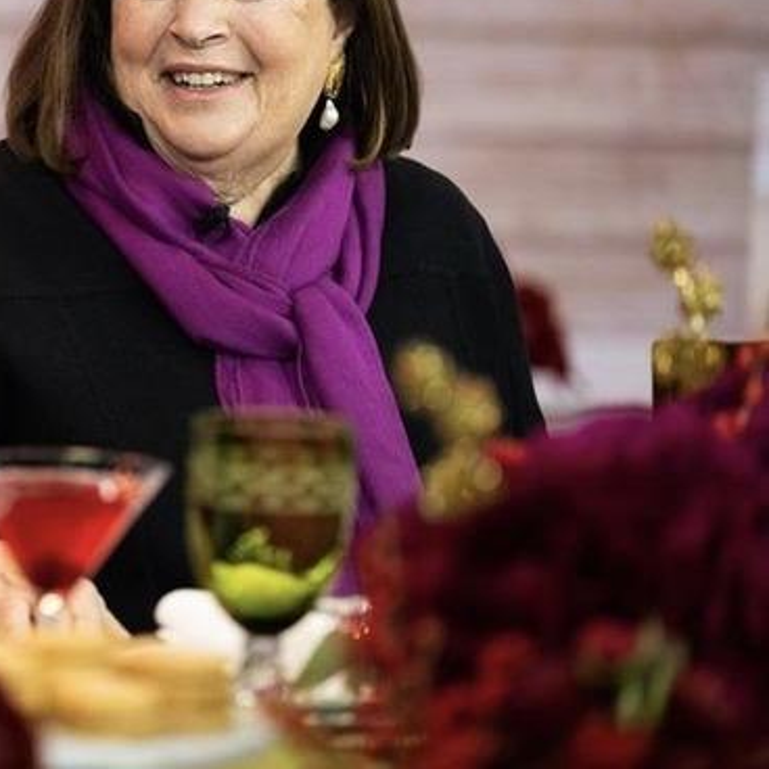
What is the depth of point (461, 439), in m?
4.093
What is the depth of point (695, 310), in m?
4.245
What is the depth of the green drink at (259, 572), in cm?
424.0
